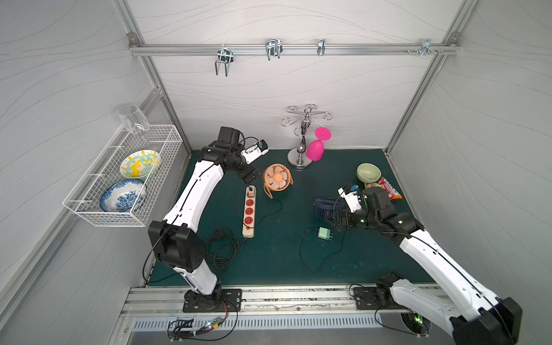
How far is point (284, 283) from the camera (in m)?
0.796
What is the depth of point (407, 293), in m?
0.593
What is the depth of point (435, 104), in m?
0.913
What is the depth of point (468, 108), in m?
0.756
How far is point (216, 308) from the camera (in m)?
0.721
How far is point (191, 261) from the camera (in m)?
0.457
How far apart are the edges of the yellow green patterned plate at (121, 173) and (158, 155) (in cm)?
11.9
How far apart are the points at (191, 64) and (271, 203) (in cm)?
70.6
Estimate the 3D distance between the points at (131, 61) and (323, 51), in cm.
73.1
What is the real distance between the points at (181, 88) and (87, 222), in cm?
65.5
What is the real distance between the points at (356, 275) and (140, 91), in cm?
112.9
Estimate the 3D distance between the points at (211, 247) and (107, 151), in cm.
51.1
